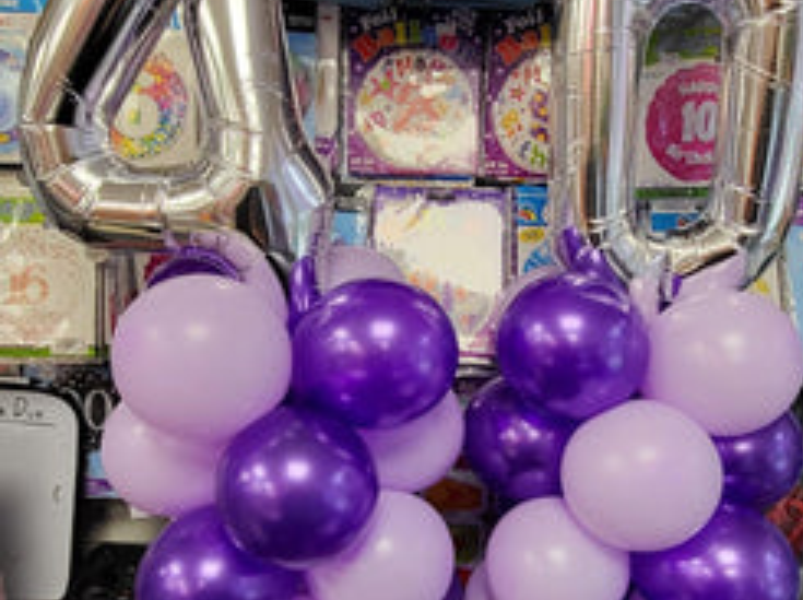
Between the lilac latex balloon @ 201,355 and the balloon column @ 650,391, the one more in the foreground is the lilac latex balloon.
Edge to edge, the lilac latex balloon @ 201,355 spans 12 centimetres.
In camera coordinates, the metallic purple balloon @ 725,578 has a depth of 68 centimetres.
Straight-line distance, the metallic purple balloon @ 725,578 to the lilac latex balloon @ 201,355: 42 centimetres.
